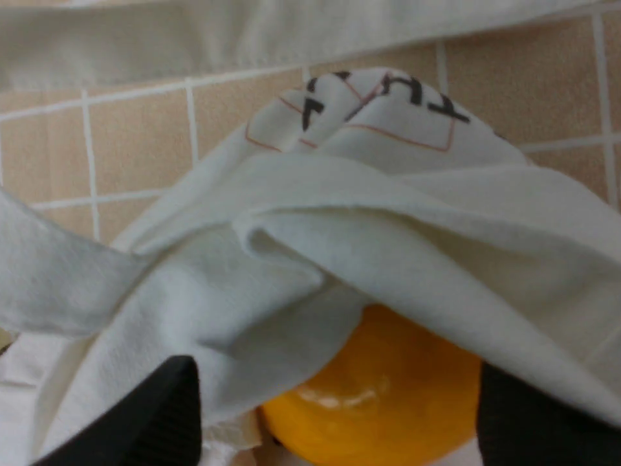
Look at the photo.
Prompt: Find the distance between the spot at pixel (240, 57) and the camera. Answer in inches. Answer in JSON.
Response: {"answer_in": 8.4}

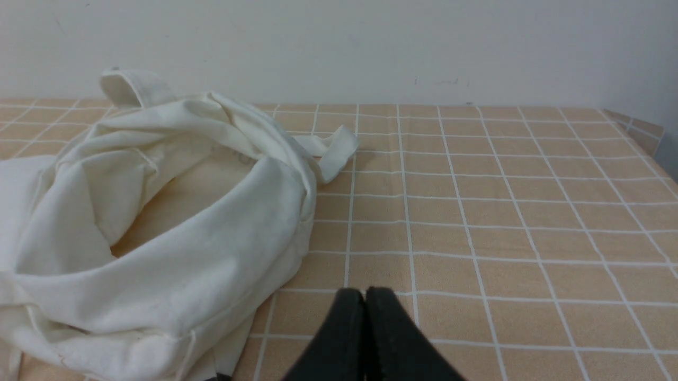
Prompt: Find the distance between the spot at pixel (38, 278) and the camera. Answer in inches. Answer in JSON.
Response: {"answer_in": 9.0}

